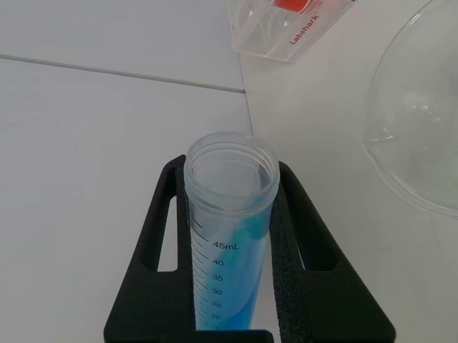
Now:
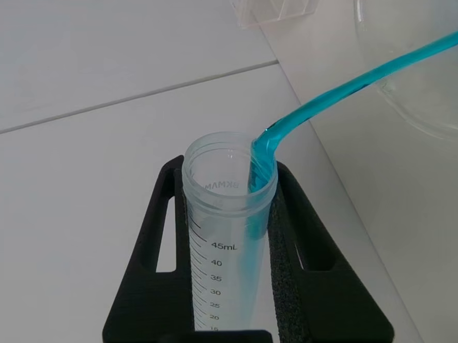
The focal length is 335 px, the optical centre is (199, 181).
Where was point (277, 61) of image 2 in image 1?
[244, 91]
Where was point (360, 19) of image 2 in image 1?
[331, 85]
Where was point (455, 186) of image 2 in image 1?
[363, 246]
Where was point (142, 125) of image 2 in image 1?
[103, 102]
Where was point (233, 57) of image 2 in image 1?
[208, 72]
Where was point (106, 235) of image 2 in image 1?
[32, 201]
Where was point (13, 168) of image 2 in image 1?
out of view
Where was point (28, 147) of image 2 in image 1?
out of view
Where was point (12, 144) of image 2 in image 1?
out of view
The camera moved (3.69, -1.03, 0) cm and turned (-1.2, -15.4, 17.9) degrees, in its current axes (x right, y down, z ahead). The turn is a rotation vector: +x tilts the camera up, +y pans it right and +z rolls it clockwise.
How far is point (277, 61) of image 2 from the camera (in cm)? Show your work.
Same point in image 1: (244, 91)
Lens distortion: small
Corrected for the turn = (244, 91) rotated by (1.2, 15.4, -17.9) degrees = (306, 53)
Disparity in x = 306 - 277 = 29 px
Pixels from centre = 306 - 199 = 107 px
Depth = (focal length · move right - pixels from centre · move ahead) / disparity = (335 · 3.69 - 107 · 0) / 29 = (1236.15 - 0) / 29 = 1236.15 / 29 = 42.6 cm
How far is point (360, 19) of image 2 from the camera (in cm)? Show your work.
Same point in image 1: (331, 85)
Lens distortion: small
Corrected for the turn = (331, 85) rotated by (1.2, 15.4, -17.9) degrees = (404, 6)
Disparity in x = 404 - 360 = 44 px
Pixels from centre = 404 - 199 = 205 px
Depth = (focal length · move right - pixels from centre · move ahead) / disparity = (335 · 3.69 - 205 · 0) / 44 = (1236.15 - 0) / 44 = 1236.15 / 44 = 28.1 cm
